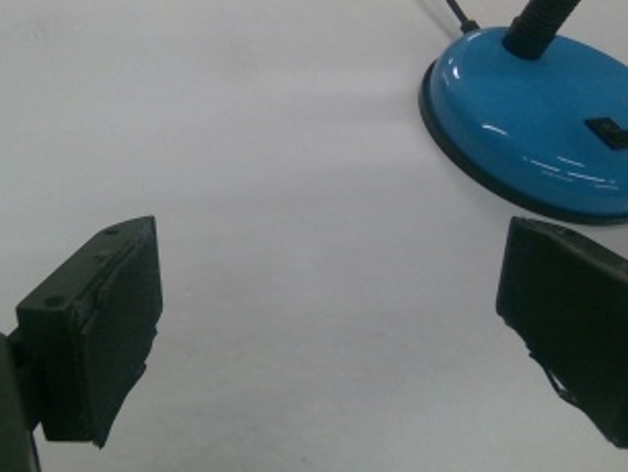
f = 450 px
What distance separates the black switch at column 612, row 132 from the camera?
~8.8 inches

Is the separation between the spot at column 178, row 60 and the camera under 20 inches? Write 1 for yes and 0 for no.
1

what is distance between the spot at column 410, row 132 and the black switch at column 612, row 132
~3.7 inches

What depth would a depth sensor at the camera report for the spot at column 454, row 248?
~7.8 inches

